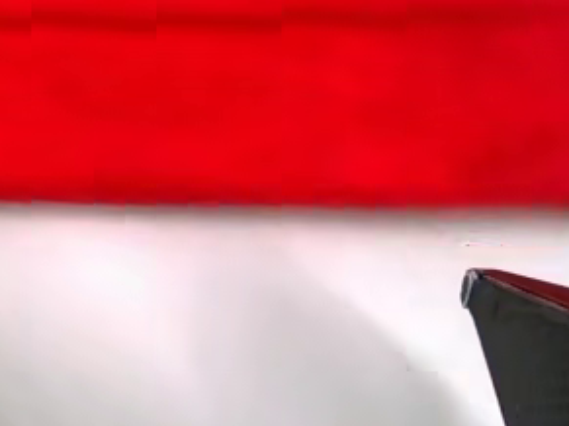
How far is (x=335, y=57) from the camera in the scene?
14.6 cm

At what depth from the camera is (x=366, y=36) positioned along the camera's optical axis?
0.15m

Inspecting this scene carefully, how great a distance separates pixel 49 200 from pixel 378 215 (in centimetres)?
5.8

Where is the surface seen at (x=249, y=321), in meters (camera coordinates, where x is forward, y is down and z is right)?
(0.128, 0.018, -0.006)

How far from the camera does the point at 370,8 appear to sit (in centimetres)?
14.8

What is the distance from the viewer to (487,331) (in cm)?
10.3

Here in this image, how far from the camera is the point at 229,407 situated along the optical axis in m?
0.12

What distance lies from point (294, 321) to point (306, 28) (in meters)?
0.06

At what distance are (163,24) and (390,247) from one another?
0.06m

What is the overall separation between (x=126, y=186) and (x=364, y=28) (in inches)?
2.10

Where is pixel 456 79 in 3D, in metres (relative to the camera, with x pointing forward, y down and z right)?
(0.143, -0.024, 0.030)

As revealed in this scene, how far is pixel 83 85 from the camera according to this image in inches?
5.80

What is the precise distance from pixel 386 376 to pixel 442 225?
27 millimetres

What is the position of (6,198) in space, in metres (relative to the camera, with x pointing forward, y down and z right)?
(0.136, -0.003, -0.051)

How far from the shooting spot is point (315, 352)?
0.408 ft

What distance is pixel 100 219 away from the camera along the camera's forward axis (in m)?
0.14

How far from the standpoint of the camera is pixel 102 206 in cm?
13.7

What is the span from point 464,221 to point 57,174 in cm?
7.1
